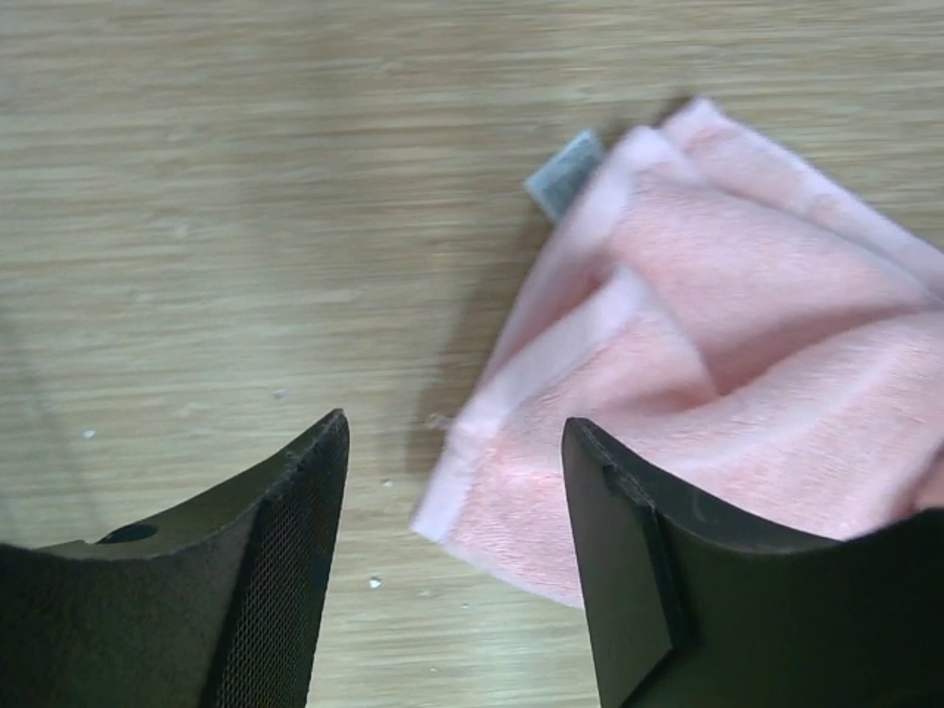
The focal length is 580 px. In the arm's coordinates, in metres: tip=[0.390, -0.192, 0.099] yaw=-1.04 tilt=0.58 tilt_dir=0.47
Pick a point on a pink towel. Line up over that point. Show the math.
Pink towel: at (719, 309)
Where the gripper would land: (453, 339)
Error right in the image ≈ 0.097 m
Error up in the image ≈ 0.016 m
Image right, in the arm's axes = (cos(yaw), sin(yaw)) = (cos(-1.04), sin(-1.04)) = (0.506, -0.862)
Image up, in the arm's axes = (-sin(yaw), cos(yaw)) = (0.862, 0.506)
Move = error right × image right + error up × image up = 0.097 × (0.506, -0.862) + 0.016 × (0.862, 0.506) = (0.063, -0.076) m
Goal = tip + move = (0.390, -0.192) + (0.063, -0.076) = (0.453, -0.268) m
Length of the move = √(0.063² + (-0.076)²) = 0.099 m
Lined up before the move (within 0.02 m)? 0.099 ≥ 0.02, so no
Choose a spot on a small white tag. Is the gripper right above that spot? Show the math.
Small white tag: at (555, 185)
Where the gripper would land: (453, 339)
Error right in the image ≈ 0.037 m
Error up in the image ≈ 0.059 m
Image right, in the arm's axes = (cos(yaw), sin(yaw)) = (cos(-1.04), sin(-1.04)) = (0.506, -0.862)
Image up, in the arm's axes = (-sin(yaw), cos(yaw)) = (0.862, 0.506)
Move = error right × image right + error up × image up = 0.037 × (0.506, -0.862) + 0.059 × (0.862, 0.506) = (0.070, -0.002) m
Goal = tip + move = (0.390, -0.192) + (0.070, -0.002) = (0.460, -0.194) m
Length of the move = √(0.070² + (-0.002)²) = 0.070 m
Lined up (within 0.02 m)? 0.070 ≥ 0.02, so no
